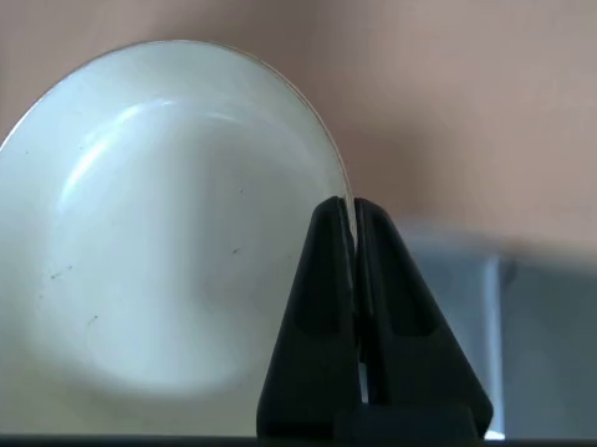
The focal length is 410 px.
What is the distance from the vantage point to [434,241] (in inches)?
8.43

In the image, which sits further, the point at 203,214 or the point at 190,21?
the point at 190,21

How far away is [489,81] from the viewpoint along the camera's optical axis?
0.21 metres

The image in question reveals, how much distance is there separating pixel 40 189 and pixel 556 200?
238 millimetres

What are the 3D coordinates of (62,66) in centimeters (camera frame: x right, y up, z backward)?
(-16.2, 10.8, -28.6)

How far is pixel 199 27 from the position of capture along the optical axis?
25.6 cm

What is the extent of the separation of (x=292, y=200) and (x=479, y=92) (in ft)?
0.43

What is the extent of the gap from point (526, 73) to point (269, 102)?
147mm

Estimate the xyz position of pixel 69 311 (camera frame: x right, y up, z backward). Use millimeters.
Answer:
(-95, -37, -174)

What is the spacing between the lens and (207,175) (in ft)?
0.54

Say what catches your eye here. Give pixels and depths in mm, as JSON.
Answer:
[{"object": "shallow bowl", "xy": [146, 236], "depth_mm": 169}]

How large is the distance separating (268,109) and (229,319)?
0.267 ft

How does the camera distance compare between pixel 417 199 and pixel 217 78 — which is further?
pixel 417 199

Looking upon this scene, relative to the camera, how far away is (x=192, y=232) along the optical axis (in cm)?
16.4

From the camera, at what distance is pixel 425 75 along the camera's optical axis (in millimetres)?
222

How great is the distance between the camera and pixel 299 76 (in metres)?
0.24

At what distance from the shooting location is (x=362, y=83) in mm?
230
